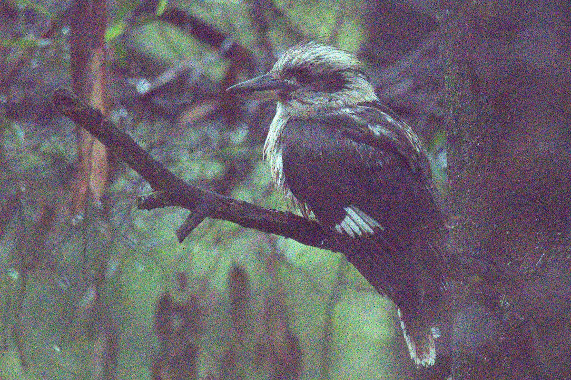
need distance the bare twig at (187, 191) to the kookaburra at (357, 180)
A: 15 cm
B: 31 cm
C: 65 cm
D: 138 cm
-> B: 31 cm
distance camera the bare twig at (187, 191)
A: 54 cm
B: 100 cm
C: 185 cm
D: 342 cm
-> B: 100 cm
Please report the distance between the lens and the kookaburra.
A: 125 cm
B: 226 cm
C: 70 cm
D: 406 cm
-> A: 125 cm
